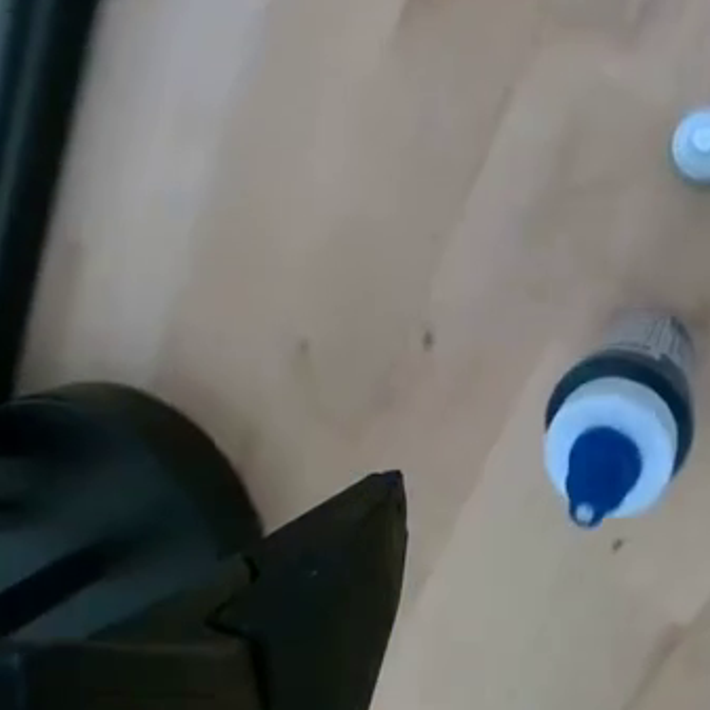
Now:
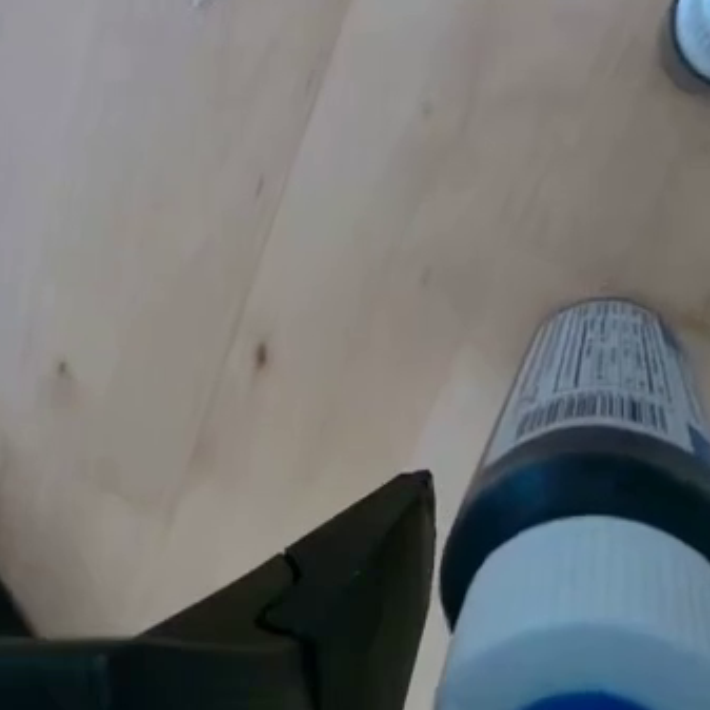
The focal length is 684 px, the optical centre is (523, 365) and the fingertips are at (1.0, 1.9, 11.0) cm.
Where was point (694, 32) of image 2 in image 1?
[680, 159]
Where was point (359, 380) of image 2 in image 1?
[487, 357]
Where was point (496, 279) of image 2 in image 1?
[575, 292]
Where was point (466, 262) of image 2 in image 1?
[558, 282]
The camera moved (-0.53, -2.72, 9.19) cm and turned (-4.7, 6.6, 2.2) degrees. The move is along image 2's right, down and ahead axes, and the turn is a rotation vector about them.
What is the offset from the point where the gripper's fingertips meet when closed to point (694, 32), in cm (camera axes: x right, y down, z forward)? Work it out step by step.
Same point in image 1: (680, 159)
Lens distortion: small
Without the rotation = (680, 159) rotated by (4.7, -6.6, -2.2) degrees = (593, 96)
Disparity in x = 593 - 694 = -101 px
Pixels from centre = 593 - 523 = 70 px
Depth = (focal length * move right - pixels from centre * move ahead) / disparity = (684 * (-0.53) - 70 * 9.19) / (-101) = (-362.52 - 643.3) / (-101) = -1005.82 / (-101) = 10.0 cm
Right of the camera = (x - centre x) * depth / focal length = (694 - 523) * 10.0 / 684 = 2.5 cm
Down from the camera = (y - centre y) * depth / focal length = (32 - 365) * 10.0 / 684 = -4.9 cm
From the fingertips = (right, down, depth) - fingertips = (2.5, -4.9, 10.0) - (1.0, 1.9, 11.0) = (1.5, -6.8, -1.0) cm
Is that point where the fingertips would close? no
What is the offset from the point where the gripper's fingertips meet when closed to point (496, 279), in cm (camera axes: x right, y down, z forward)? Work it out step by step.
Same point in image 1: (575, 292)
Lens distortion: small
Without the rotation = (575, 292) rotated by (4.7, -6.6, -2.2) degrees = (492, 234)
Disparity in y = 234 - 279 = -45 px
Pixels from centre = 234 - 365 = -131 px
Depth = (focal length * move down - pixels from centre * move ahead) / disparity = (684 * (-2.72) - (-131) * 9.19) / (-45) = (-1860.48 - (-1203.89)) / (-45) = -656.59 / (-45) = 14.6 cm
Right of the camera = (x - centre x) * depth / focal length = (496 - 523) * 14.6 / 684 = -0.6 cm
Down from the camera = (y - centre y) * depth / focal length = (279 - 365) * 14.6 / 684 = -1.8 cm
From the fingertips = (right, down, depth) - fingertips = (-0.6, -1.8, 14.6) - (1.0, 1.9, 11.0) = (-1.6, -3.7, 3.6) cm
Is that point where the fingertips would close? no
